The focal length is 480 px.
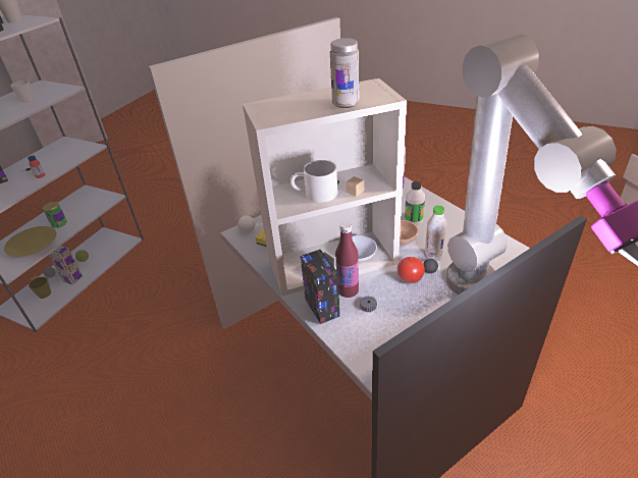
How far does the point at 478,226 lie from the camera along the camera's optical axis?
119.0cm

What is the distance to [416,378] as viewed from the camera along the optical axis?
3.672 feet

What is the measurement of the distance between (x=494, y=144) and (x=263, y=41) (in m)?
0.929

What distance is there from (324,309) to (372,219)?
0.388 metres

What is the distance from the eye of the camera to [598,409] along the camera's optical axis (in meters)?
1.775

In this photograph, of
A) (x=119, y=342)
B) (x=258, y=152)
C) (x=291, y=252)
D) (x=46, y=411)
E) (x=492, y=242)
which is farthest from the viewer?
(x=119, y=342)

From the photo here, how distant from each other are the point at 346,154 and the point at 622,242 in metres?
0.701

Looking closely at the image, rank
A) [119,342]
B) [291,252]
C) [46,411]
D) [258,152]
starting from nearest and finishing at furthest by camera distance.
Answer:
[258,152] < [291,252] < [46,411] < [119,342]

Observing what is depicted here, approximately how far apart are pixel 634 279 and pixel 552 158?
1713 mm

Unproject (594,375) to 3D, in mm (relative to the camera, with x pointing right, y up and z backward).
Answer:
(1075, -533, -1886)

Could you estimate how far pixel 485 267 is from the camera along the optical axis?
1.273m

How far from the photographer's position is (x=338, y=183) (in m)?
1.309

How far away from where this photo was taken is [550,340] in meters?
2.028

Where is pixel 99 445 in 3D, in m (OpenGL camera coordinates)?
(-0.810, -0.763, -1.792)

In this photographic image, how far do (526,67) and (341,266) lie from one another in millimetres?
624

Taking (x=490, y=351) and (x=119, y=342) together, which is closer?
(x=490, y=351)

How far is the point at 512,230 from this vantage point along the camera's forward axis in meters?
2.611

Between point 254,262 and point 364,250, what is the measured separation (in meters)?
0.336

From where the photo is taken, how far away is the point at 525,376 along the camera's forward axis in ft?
5.372

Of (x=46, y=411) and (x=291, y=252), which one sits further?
(x=46, y=411)

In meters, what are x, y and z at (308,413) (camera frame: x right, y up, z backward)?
(-0.041, -0.661, -1.840)

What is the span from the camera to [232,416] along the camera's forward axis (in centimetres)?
185.1
